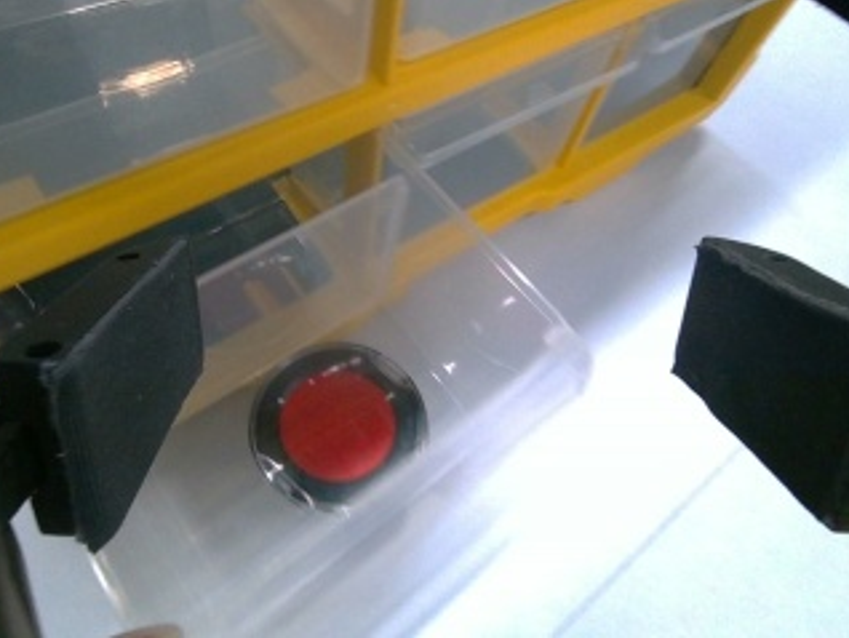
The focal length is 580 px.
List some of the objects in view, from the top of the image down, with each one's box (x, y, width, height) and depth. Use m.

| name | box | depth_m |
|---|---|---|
| clear plastic drawer | [291, 32, 342, 176] | 0.233 |
| clear plastic drawer | [96, 174, 494, 461] | 0.210 |
| red and black button | [251, 344, 176, 163] | 0.199 |

